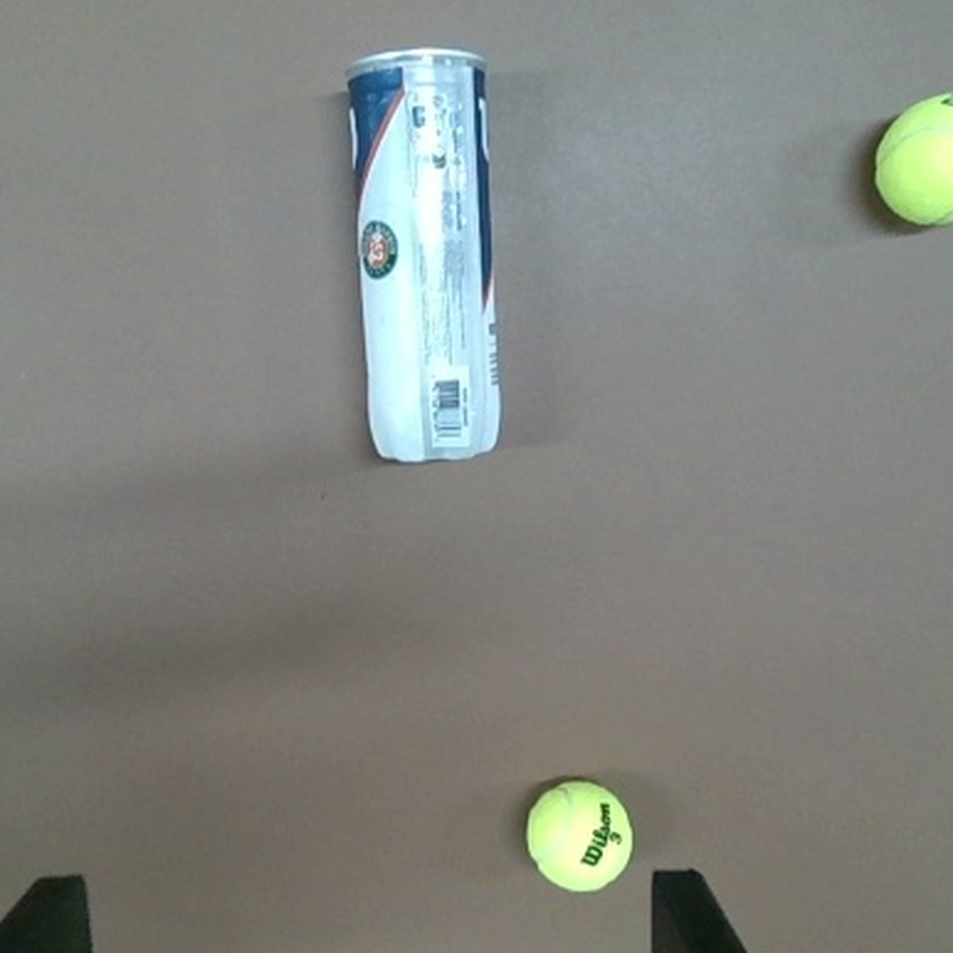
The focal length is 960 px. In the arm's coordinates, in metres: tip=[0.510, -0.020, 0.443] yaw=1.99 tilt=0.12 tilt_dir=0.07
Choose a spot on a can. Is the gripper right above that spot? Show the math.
Can: at (420, 134)
Spot straight below the gripper: (440, 471)
Error right in the image ≈ -0.005 m
Error up in the image ≈ 0.185 m
Image right, in the arm's axes = (cos(yaw), sin(yaw)) = (cos(1.99), sin(1.99)) = (-0.407, 0.913)
Image up, in the arm's axes = (-sin(yaw), cos(yaw)) = (-0.913, -0.407)
Move = error right × image right + error up × image up = -0.005 × (-0.407, 0.913) + 0.185 × (-0.913, -0.407) = (-0.167, -0.080) m
New position = tip + move = (0.510, -0.020) + (-0.167, -0.080) = (0.343, -0.100) m
Distance to move = √((-0.167)² + (-0.080)²) = 0.185 m
Lined up (within 0.02 m)? 0.185 ≥ 0.02, so no
